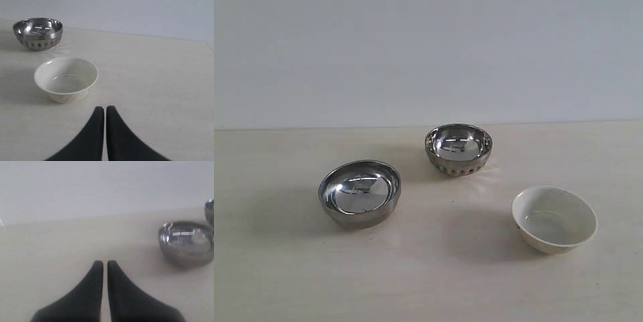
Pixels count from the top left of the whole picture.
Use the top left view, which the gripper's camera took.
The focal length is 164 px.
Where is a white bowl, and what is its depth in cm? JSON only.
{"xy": [66, 79], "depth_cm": 40.0}
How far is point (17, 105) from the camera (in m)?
0.33
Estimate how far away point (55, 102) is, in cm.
34.7
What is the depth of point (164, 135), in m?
0.31
